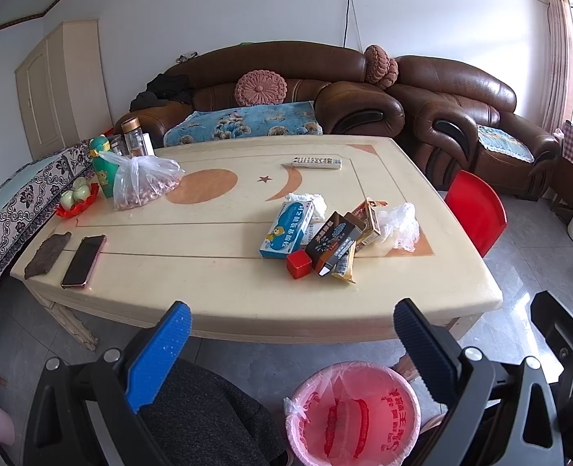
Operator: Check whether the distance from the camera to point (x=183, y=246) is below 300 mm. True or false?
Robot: false
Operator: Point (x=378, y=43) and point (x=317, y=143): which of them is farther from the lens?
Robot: Point (x=378, y=43) is deeper.
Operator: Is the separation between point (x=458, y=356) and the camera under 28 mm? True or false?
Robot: false
